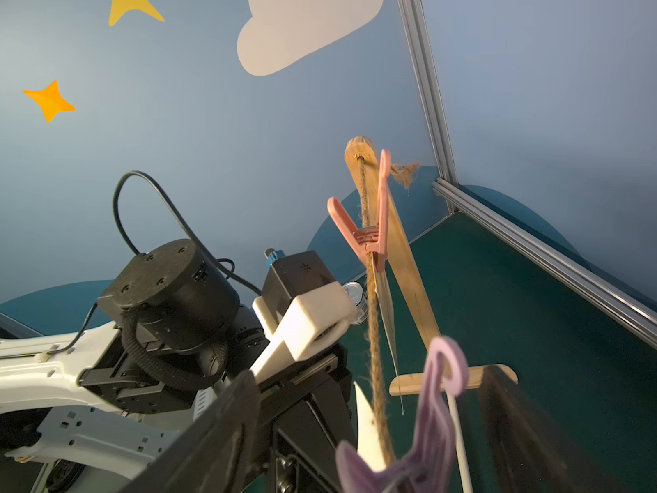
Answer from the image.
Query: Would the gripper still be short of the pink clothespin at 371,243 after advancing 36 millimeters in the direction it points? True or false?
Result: True.
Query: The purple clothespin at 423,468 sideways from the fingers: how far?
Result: 2.0 centimeters right, roughly.
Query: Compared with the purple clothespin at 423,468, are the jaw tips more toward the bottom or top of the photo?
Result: The jaw tips are nearer the top of the photo than the purple clothespin at 423,468.
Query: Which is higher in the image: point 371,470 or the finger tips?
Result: The finger tips are higher in the image.
